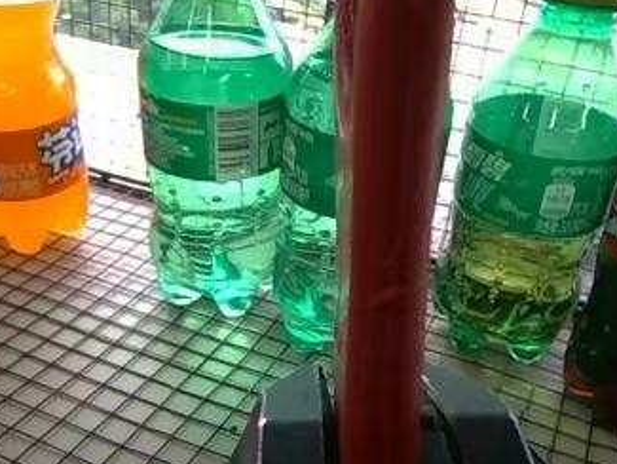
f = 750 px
Q: What is the true 3D distance from the spot at pixel (557, 115) to the spot at pixel (295, 191)?
A) 5 centimetres
B) 10 centimetres
C) 1 centimetre
D) 3 centimetres
A: B) 10 centimetres
Q: Tell me the distance from the viewpoint to the spot at pixel (16, 324).
A) 56 centimetres
B) 178 centimetres
C) 31 centimetres
D) 100 centimetres
A: C) 31 centimetres
Q: Is the spot at pixel (160, 16) less than 10 centimetres away from where the picture was taken?
A) Yes
B) No
A: B) No
